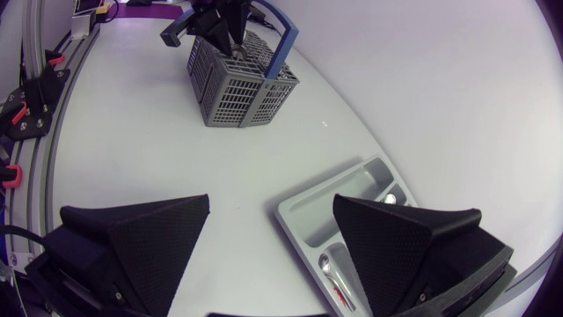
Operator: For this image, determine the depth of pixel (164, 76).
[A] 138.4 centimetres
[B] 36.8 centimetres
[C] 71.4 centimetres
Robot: B
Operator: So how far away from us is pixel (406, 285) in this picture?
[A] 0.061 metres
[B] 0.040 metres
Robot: B
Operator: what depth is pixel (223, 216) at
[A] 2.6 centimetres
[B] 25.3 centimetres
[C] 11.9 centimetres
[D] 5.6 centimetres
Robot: B
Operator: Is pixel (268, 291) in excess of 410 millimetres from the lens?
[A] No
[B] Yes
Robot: A
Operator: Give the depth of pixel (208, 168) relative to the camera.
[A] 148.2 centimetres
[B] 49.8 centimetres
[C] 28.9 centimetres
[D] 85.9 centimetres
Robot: C
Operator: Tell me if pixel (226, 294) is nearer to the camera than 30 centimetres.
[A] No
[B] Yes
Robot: B
